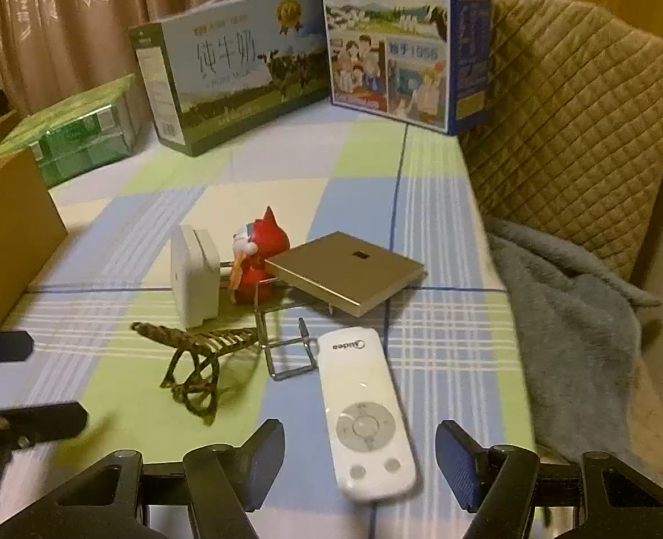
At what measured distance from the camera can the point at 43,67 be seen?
1.408 metres

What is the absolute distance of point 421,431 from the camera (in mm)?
228

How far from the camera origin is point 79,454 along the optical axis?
0.236 metres

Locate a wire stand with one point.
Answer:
(287, 351)

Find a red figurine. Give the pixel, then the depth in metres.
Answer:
(256,258), 0.312 metres

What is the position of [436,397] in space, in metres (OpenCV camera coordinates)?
(0.064, 0.077, 0.245)

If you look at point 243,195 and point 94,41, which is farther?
point 94,41

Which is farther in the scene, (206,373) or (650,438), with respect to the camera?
(650,438)

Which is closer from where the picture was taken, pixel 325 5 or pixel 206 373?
pixel 206 373

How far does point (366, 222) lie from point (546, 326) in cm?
34.7

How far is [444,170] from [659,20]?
1.767 feet

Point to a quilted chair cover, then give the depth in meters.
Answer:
[571, 122], 0.573 meters

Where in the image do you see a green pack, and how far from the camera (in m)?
(76, 130), 0.554 m

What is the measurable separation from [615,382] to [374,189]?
0.456 m

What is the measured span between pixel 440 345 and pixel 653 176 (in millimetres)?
612

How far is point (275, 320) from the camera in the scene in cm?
31.3

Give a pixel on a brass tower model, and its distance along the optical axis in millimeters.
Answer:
(196,365), 266 millimeters

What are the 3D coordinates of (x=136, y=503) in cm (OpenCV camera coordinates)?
(-3.7, 4.2, 6.4)

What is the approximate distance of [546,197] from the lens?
0.653 m

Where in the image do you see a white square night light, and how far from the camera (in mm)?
(193, 280), 286 mm

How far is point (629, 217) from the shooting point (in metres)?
0.628

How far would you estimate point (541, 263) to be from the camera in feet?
2.074

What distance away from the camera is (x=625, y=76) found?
1.653 feet
